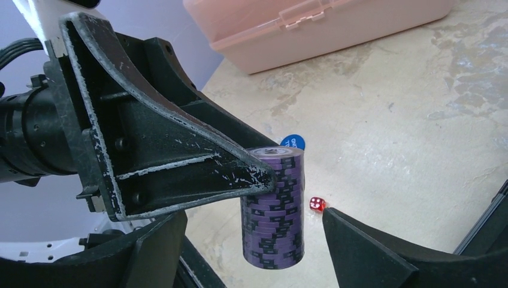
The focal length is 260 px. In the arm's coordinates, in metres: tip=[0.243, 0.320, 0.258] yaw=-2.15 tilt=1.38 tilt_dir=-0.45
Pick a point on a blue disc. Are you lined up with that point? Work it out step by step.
Blue disc: at (297, 140)
Going straight down, the gripper lands at: (254, 211)
Gap right in the picture ≈ -0.061 m (measured parallel to the ground, though from here the point appears right of the landing spot)
Gap up in the picture ≈ 0.214 m
Picture right, in the arm's axes = (cos(yaw), sin(yaw)) = (cos(-2.15), sin(-2.15)) = (-0.547, -0.837)
Picture up, in the arm's axes = (-sin(yaw), cos(yaw)) = (0.837, -0.547)
Move = gap right × picture right + gap up × picture up = -0.061 × (-0.547, -0.837) + 0.214 × (0.837, -0.547) = (0.212, -0.066) m
Goal = tip + move = (0.243, 0.320) + (0.212, -0.066) = (0.455, 0.254) m
Length of the move = √(0.212² + (-0.066)²) = 0.222 m
Lined up (within 0.02 m)? 0.222 ≥ 0.02, so no
